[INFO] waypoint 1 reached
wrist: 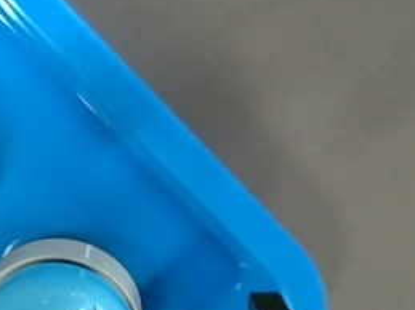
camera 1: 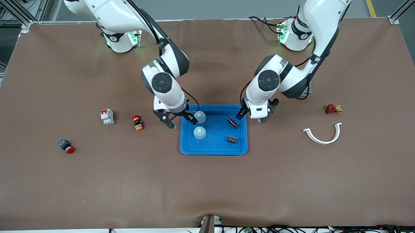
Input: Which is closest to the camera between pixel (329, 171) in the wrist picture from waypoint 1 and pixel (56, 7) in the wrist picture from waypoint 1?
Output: pixel (56, 7) in the wrist picture from waypoint 1
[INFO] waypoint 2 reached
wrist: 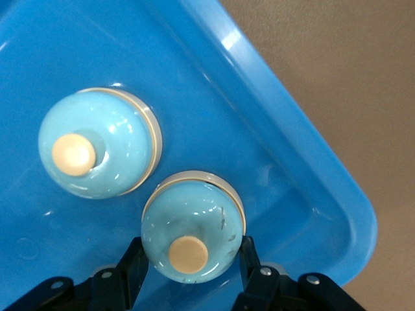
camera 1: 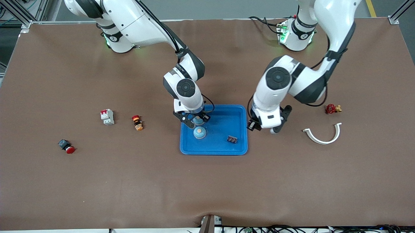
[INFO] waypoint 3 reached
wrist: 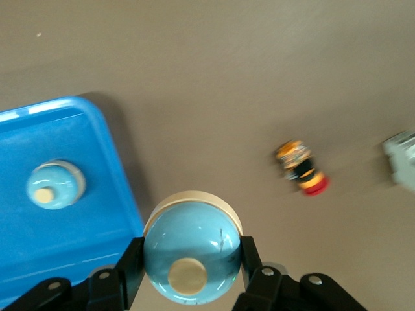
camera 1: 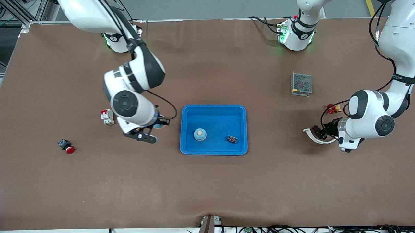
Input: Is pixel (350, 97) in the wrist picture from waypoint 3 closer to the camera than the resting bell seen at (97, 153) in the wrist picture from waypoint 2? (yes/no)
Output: No.
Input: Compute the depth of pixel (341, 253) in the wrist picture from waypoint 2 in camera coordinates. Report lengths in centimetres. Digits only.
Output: 14.2
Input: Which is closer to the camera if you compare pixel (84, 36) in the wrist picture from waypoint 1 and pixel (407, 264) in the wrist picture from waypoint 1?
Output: pixel (84, 36) in the wrist picture from waypoint 1
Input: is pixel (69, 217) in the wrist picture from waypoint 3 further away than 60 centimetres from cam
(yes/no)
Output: No.
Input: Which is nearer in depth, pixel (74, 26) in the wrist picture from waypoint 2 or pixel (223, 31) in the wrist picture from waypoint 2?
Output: pixel (223, 31) in the wrist picture from waypoint 2
